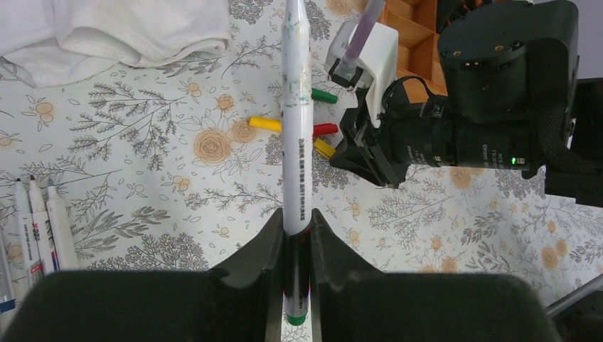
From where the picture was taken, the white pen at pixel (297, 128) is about 9.1 cm away.
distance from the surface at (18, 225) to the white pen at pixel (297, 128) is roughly 30.1 cm
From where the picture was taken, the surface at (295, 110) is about 8.8 cm away.
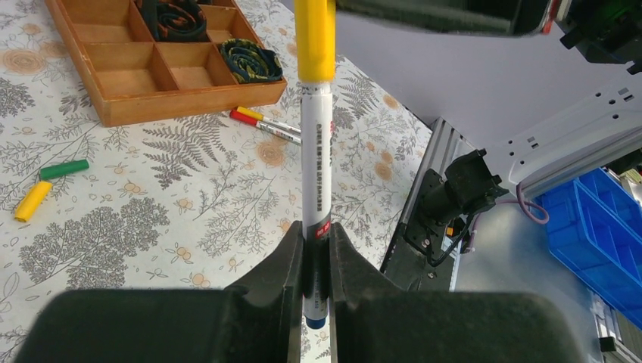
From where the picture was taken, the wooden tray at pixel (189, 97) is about 42.6 cm away.
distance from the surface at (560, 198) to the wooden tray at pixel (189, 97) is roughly 84.4 cm
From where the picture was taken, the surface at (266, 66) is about 52.2 cm away.
